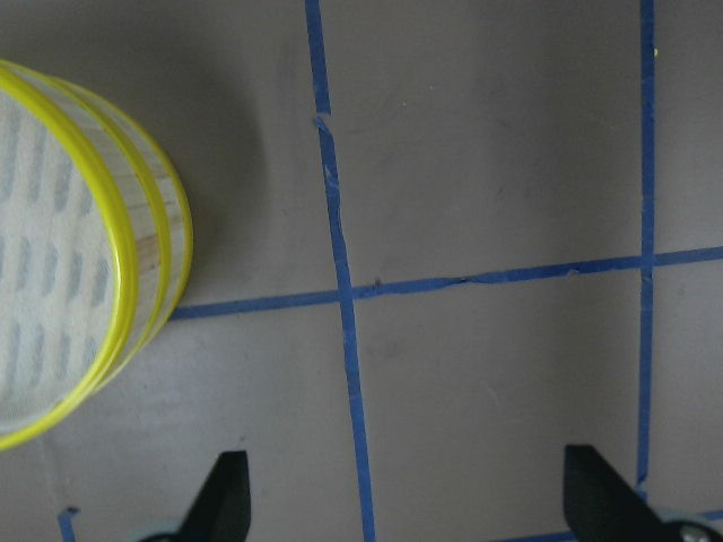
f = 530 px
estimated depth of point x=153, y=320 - 321 mm
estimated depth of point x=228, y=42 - 357 mm
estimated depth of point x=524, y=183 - 388 mm
